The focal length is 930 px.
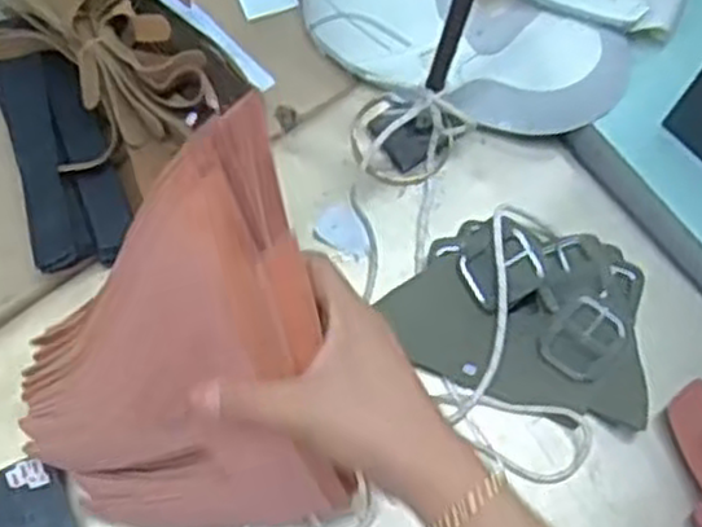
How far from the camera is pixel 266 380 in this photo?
0.419m

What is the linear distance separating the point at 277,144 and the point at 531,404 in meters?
0.241

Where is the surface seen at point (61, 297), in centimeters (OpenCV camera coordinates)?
(-18.2, 2.1, 57.4)

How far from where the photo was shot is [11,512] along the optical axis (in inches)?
20.08

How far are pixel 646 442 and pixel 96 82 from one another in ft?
1.327

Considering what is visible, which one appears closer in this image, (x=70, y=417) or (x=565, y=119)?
(x=70, y=417)

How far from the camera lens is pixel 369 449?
409mm

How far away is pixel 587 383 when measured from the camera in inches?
22.12

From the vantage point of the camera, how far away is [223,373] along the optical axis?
1.350 ft

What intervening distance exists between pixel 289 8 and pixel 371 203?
161 mm

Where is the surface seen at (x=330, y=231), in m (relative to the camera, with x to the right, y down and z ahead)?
(-0.014, -0.020, 0.606)

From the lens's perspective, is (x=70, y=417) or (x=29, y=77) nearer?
(x=70, y=417)

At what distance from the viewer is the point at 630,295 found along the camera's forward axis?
0.579 m

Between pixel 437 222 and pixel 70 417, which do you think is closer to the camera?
pixel 70 417

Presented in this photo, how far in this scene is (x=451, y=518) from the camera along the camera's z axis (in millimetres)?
396

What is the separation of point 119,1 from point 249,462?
1.020 feet

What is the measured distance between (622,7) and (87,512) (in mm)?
469

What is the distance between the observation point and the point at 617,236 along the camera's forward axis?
62.0 centimetres

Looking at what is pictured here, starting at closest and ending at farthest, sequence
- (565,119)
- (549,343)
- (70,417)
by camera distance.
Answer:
1. (70,417)
2. (549,343)
3. (565,119)

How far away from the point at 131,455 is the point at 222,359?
0.082 metres

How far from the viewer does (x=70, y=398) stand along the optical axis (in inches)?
18.46

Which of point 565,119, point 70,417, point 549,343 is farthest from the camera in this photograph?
point 565,119

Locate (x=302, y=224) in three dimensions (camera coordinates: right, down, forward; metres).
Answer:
(-0.032, -0.025, 0.607)
